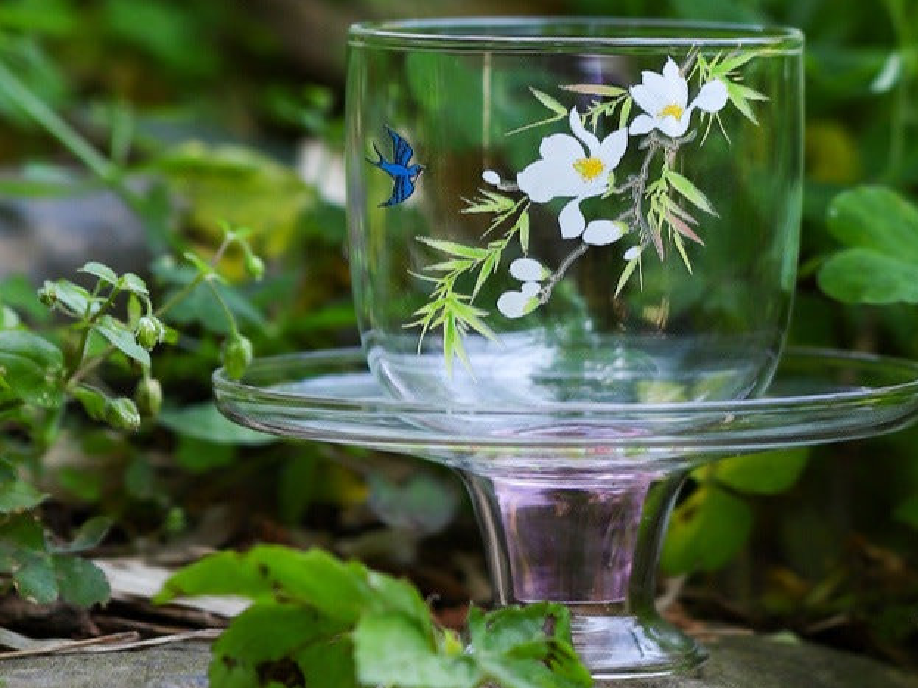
How far away from the viewer does the footed glass cup near column 572, row 267 sit? Answer in centimetres.
Answer:
40.9
Distance of point column 719, row 442 relative to the pedestal stem near column 587, row 560? Answer in centimetres.
Answer:
4.4
Range to the wide glass saucer rim near column 585, row 411? Answer in centimetres.
Answer:
39.0
is point column 286, row 195 more distant from the lens than the pedestal stem near column 587, row 560
Yes or no?
Answer:
Yes.
the depth at point column 632, row 448? Answer in centimetres.
Answer:
38.5
distance camera point column 719, row 442
Answer in centimetres.
Answer:
38.4
Work out how far point column 439, row 226 is from the camera's viewpoint. Answer in centimetres.
Answer:
40.7
